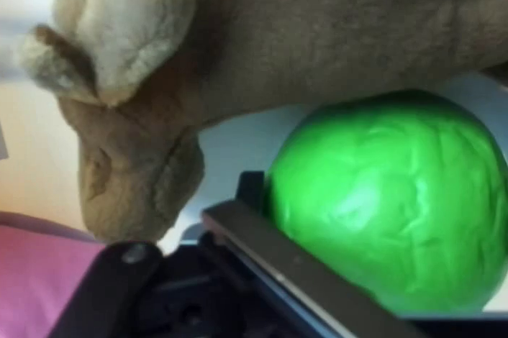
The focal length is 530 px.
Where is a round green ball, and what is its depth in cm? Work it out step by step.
Location: (393, 199)
Edge pixels: (304, 122), (507, 267)
Size in the image = √((507 − 304)² + (267 − 122)²) = 249 px
Physical size ≈ 6.4 cm
Distance from the camera = focal length × physical size / size in the image = 530 × 6.4 / 249 = 13.6 cm
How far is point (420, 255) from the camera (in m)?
0.12
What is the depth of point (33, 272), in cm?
20.9
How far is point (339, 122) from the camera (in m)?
0.14
